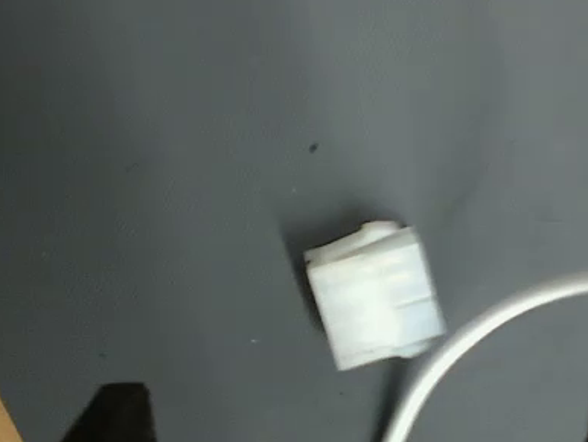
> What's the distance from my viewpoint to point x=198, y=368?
0.205 metres
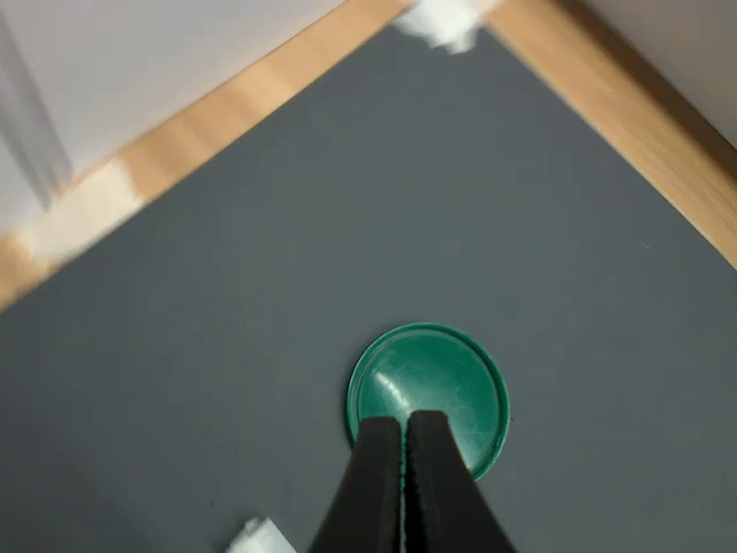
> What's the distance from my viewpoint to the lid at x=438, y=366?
0.367 metres
